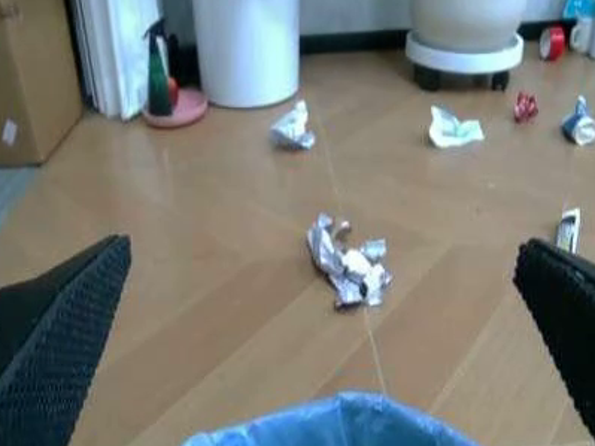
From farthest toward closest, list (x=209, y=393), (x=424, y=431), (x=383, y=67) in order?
(x=383, y=67) > (x=209, y=393) > (x=424, y=431)

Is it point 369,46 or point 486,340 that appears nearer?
point 486,340

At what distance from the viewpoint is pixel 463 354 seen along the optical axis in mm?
760

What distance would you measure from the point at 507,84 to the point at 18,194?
1.550 metres

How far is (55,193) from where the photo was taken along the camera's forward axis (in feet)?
3.923

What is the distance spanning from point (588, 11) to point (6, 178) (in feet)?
6.788

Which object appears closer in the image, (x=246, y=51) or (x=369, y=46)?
(x=246, y=51)

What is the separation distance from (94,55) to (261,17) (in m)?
0.538

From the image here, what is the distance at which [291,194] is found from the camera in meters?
1.160

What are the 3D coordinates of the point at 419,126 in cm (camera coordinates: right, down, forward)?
(36.5, -21.5, 145.0)

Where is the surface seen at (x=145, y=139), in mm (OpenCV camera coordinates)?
(-456, -187, 1436)

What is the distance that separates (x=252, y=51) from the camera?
1525 millimetres

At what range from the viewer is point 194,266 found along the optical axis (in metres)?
0.948

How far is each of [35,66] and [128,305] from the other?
74.4cm

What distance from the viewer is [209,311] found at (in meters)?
0.851

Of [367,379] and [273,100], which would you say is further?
[273,100]

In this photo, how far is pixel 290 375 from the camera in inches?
28.94

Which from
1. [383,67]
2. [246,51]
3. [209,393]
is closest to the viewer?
[209,393]

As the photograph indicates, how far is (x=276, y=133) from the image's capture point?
1348mm

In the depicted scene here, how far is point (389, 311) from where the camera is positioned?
840 mm

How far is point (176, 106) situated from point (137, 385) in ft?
3.273

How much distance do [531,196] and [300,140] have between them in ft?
1.927

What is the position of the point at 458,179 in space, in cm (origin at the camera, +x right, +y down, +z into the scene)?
(39.5, -7.8, 118.9)
